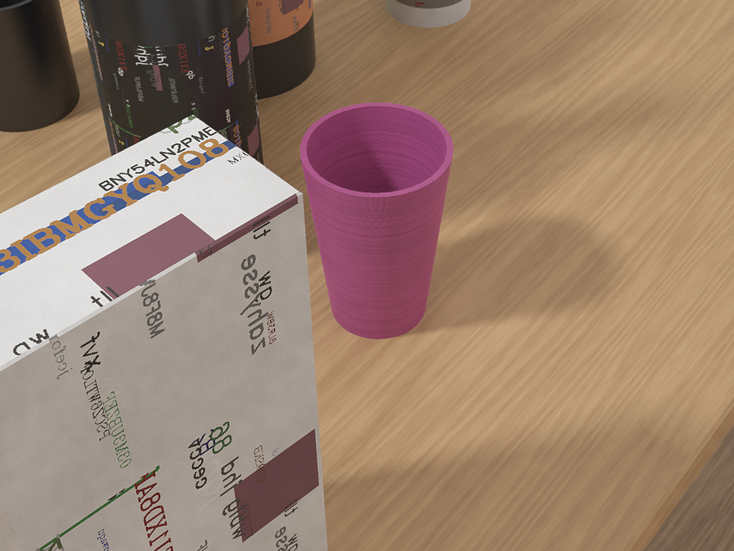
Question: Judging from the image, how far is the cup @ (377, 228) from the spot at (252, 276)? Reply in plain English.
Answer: The Euclidean distance from the cup @ (377, 228) to the spot at (252, 276) measures 18.5 centimetres.

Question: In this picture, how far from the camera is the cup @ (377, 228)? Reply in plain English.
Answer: The cup @ (377, 228) lies at roughly 53.9 centimetres from the camera.

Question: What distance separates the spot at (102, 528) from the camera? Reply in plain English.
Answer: Relative to the camera, the spot at (102, 528) sits at a depth of 37.3 centimetres.

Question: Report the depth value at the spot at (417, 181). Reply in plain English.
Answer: The distance from the camera to the spot at (417, 181) comes out to 59.0 centimetres.

